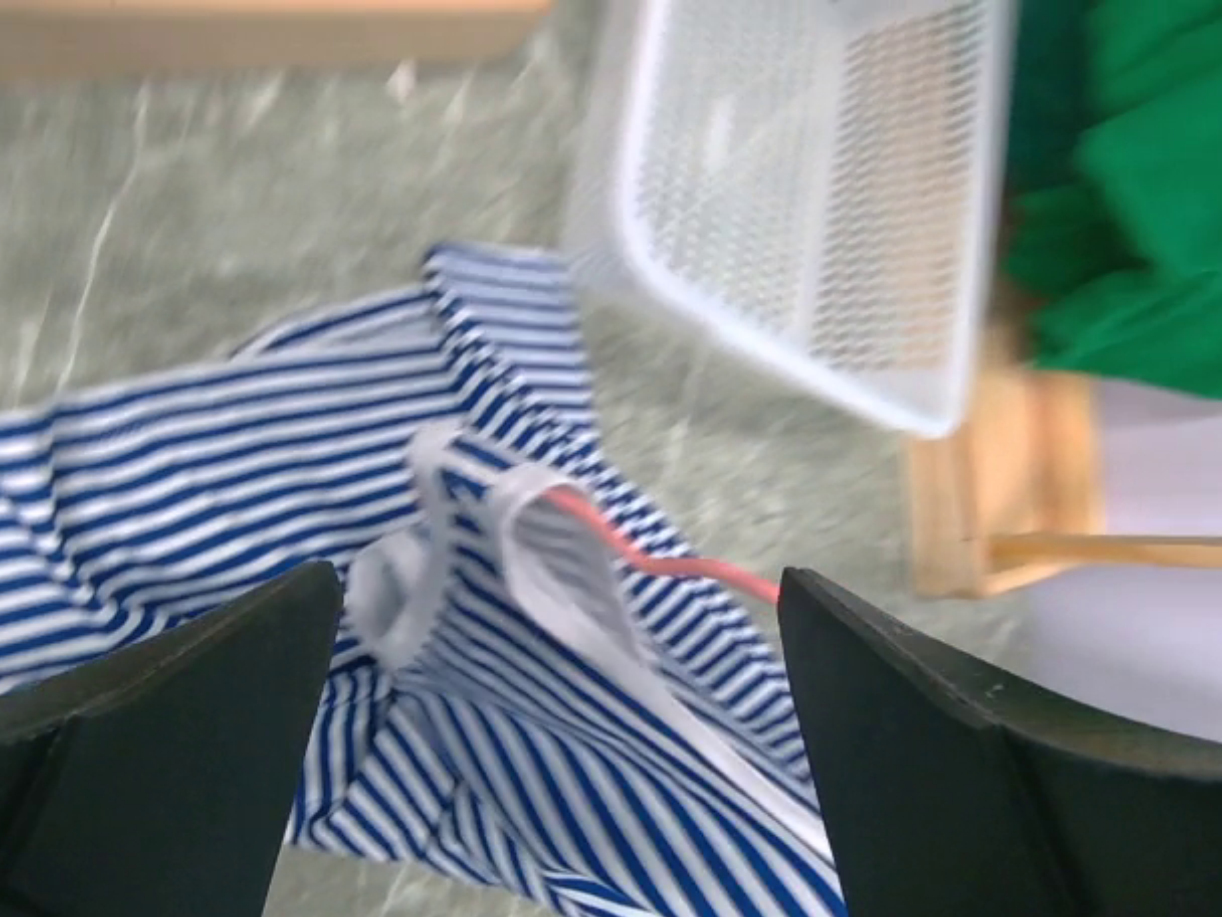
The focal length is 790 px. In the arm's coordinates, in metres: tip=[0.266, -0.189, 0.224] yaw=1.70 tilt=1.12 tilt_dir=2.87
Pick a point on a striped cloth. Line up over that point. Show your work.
Striped cloth: pixel (382, 407)
Where the gripper would land: (245, 567)
Error right in the image ≈ 0.050 m
Error up in the image ≈ 0.070 m
Image right, in the arm's axes = (cos(yaw), sin(yaw)) = (cos(1.70), sin(1.70)) = (-0.129, 0.992)
Image up, in the arm's axes = (-sin(yaw), cos(yaw)) = (-0.992, -0.129)
Move = error right × image right + error up × image up = 0.050 × (-0.129, 0.992) + 0.070 × (-0.992, -0.129) = (-0.076, 0.041) m
Goal = tip + move = (0.266, -0.189) + (-0.076, 0.041) = (0.190, -0.148) m
Distance to move = √((-0.076)² + 0.041²) = 0.086 m
Lined up before the move (within 0.02 m)? 0.086 ≥ 0.02, so no
